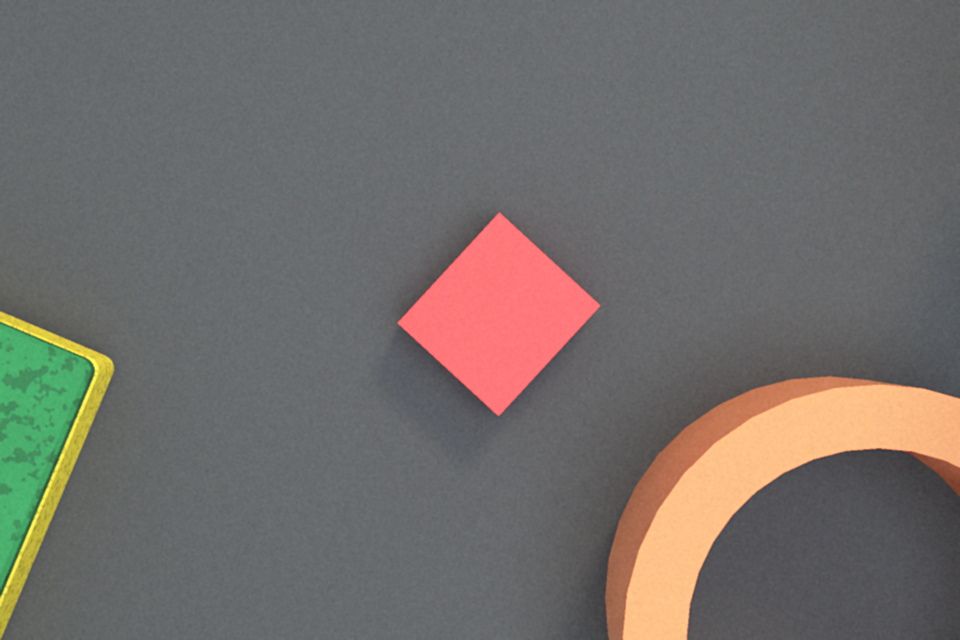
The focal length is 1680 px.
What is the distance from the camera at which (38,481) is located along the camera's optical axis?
358mm

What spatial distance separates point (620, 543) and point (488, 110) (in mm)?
102

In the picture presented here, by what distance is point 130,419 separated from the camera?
1.257 feet

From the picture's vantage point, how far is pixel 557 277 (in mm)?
367

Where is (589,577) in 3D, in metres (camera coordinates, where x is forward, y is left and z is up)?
(0.383, -0.025, -0.059)

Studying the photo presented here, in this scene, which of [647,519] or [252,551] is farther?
[252,551]

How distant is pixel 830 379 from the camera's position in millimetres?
370

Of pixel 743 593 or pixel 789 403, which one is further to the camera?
pixel 743 593

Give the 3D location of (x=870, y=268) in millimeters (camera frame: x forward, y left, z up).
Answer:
(383, -89, 12)

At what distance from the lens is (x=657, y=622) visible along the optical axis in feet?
1.099

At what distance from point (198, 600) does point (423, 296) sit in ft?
0.287

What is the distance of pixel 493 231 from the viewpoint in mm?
367

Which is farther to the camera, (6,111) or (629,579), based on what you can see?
(6,111)

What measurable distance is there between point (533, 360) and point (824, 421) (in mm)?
66

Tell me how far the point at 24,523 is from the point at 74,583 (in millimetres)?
30

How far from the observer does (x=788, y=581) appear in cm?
38.3

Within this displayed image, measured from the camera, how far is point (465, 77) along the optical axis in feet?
1.257
